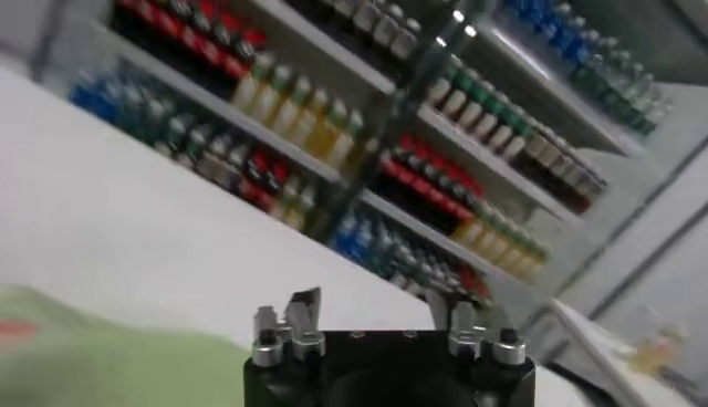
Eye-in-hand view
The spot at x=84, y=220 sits 361 millimetres from the camera.
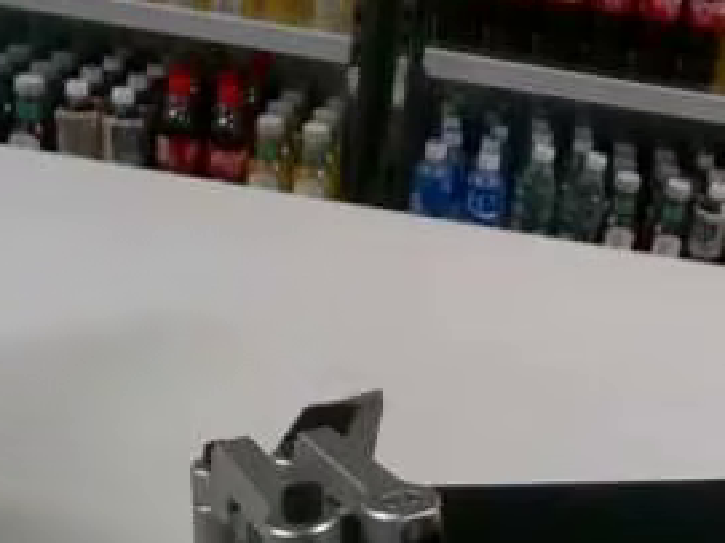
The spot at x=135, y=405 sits 432 millimetres from the camera.
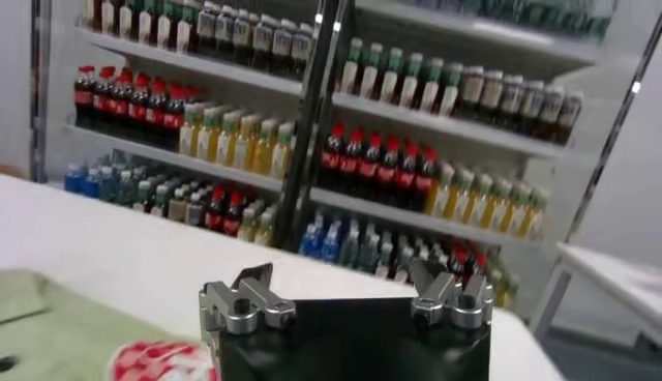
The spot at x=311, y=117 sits 1148 millimetres from the camera.
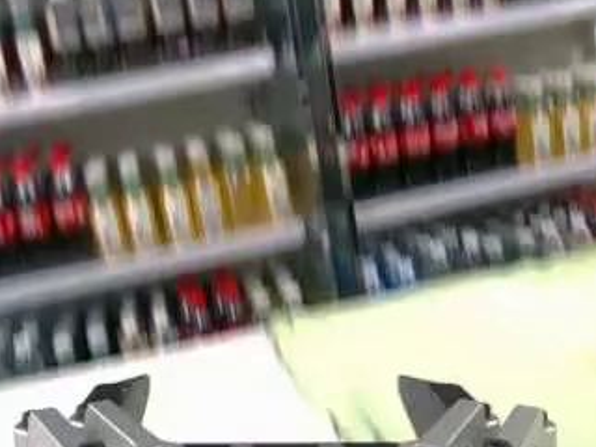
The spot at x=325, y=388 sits 378 millimetres from the camera.
